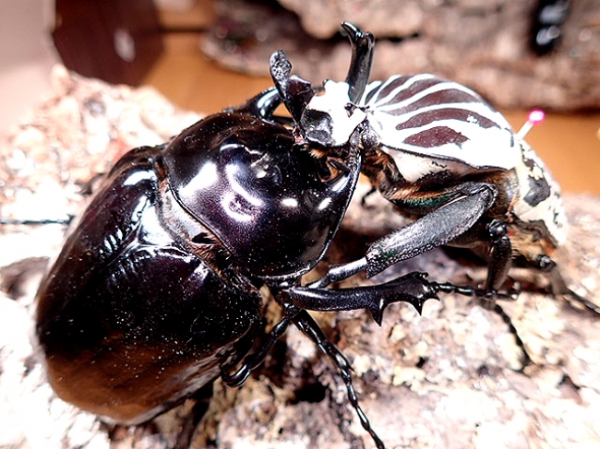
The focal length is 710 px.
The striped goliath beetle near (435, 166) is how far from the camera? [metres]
0.155
